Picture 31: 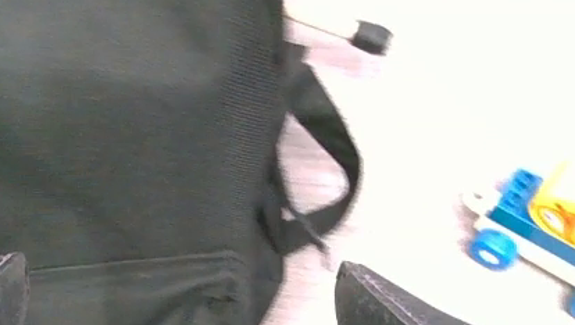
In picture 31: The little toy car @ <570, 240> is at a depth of 361 millimeters.
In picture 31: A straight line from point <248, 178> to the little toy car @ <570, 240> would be 236 millimeters long.
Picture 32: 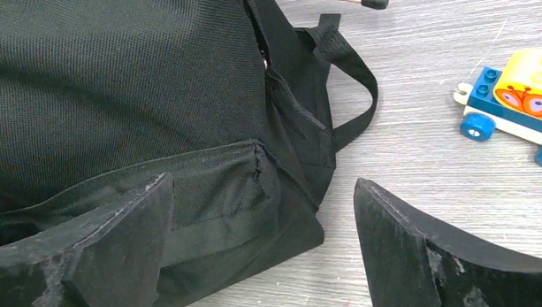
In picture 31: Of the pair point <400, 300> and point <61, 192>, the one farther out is point <61, 192>.
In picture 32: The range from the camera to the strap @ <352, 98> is 409 millimeters.
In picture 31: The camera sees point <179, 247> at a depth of 211 millimeters.
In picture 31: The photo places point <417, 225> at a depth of 420 millimeters.
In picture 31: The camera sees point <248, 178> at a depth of 202 millimeters.
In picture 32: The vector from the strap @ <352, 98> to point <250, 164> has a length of 225 millimeters.
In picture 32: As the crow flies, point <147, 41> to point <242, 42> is 43 millimeters.
